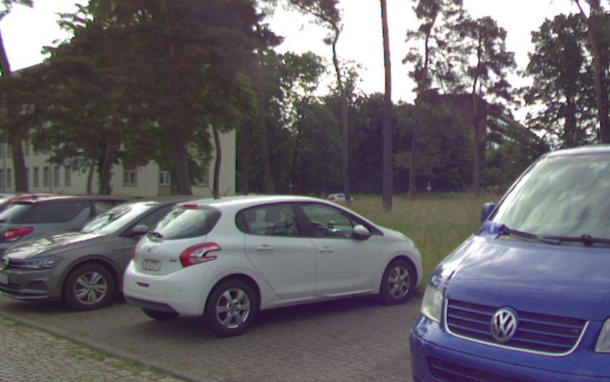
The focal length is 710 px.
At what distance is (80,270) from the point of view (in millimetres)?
9971

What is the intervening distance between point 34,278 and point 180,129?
685 inches

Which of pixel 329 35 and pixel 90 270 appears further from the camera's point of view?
pixel 329 35

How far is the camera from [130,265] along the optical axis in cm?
869

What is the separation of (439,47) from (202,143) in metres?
31.1

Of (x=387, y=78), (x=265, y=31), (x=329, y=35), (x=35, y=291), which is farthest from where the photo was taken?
(x=329, y=35)

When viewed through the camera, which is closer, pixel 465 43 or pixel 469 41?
pixel 469 41

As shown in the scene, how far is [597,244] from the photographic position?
3.80 m

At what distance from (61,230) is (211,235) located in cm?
400

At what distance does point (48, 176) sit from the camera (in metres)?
84.4

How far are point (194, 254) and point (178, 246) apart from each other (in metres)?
0.20

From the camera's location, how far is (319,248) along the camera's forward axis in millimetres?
8637

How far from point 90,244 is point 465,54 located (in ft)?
199

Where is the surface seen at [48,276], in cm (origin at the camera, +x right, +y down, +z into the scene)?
(-318, 105, 982)

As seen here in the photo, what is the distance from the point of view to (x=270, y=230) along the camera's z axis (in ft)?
27.6

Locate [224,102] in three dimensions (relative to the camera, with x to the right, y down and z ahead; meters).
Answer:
(-4.14, -4.59, 39.37)

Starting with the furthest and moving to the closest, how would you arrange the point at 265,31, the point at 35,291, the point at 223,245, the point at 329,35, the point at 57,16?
1. the point at 329,35
2. the point at 57,16
3. the point at 265,31
4. the point at 35,291
5. the point at 223,245

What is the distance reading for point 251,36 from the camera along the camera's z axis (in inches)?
1186

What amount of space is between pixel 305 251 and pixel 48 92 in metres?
19.4

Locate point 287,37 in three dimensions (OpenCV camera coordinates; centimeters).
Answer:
(-65, -621, 3008)

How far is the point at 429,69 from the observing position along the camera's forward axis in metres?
63.7

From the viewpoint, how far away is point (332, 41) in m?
55.7

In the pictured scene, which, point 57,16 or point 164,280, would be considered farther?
point 57,16
